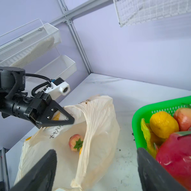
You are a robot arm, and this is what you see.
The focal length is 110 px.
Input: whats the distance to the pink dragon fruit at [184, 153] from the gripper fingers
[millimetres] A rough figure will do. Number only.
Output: 205
